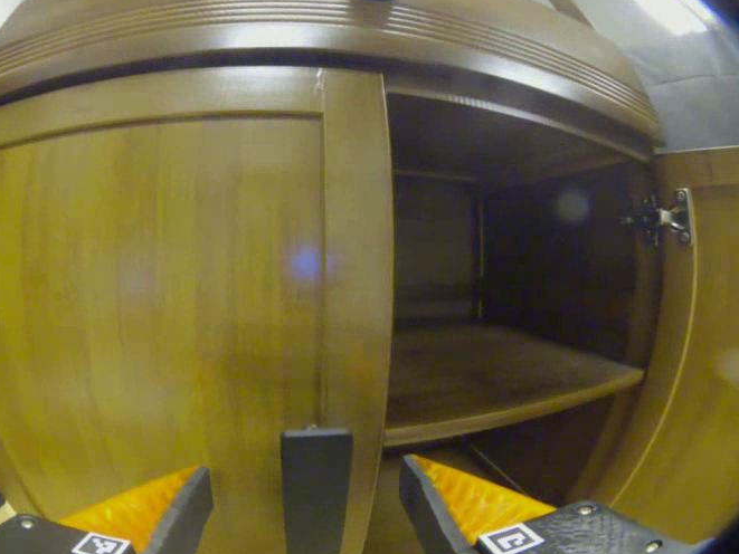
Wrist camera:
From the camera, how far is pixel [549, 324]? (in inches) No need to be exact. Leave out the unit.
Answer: 17
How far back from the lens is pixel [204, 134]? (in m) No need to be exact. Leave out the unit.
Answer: 0.14
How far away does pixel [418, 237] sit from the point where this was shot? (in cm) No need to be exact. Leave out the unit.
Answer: 57
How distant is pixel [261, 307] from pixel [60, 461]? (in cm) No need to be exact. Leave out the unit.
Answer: 16
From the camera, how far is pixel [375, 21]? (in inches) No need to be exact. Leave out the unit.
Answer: 6
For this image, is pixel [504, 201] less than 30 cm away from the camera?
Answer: No.
